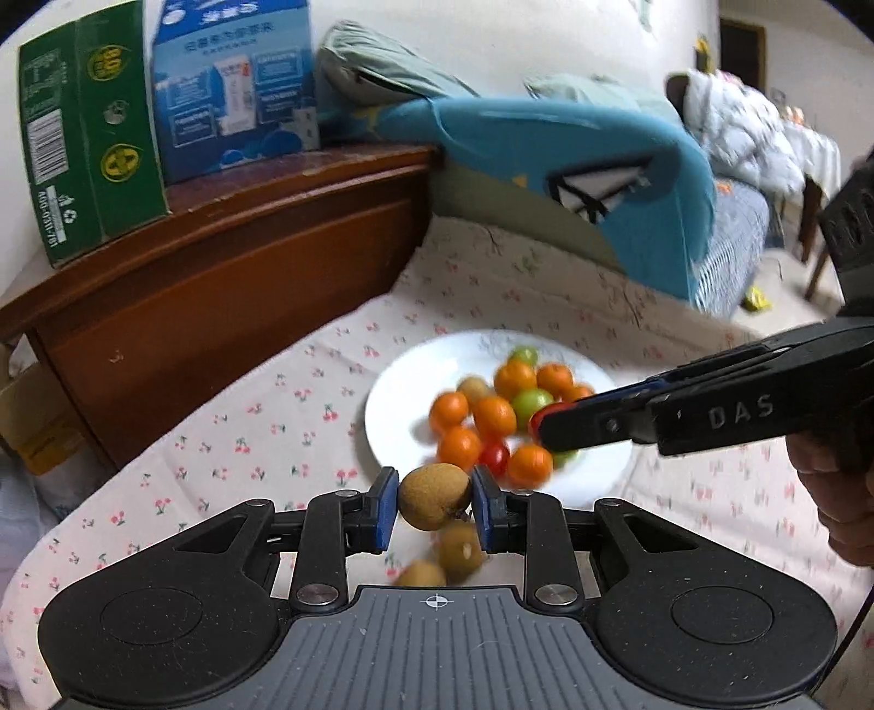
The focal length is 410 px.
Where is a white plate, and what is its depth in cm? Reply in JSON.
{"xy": [402, 442], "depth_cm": 28.8}
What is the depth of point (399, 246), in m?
0.47
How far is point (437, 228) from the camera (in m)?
0.46
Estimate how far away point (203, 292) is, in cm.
32.3
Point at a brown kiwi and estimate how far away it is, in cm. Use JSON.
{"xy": [435, 491], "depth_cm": 13.9}
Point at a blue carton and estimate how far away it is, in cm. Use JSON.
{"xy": [232, 65], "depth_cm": 38.4}
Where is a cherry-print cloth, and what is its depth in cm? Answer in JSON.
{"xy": [283, 437], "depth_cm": 30.2}
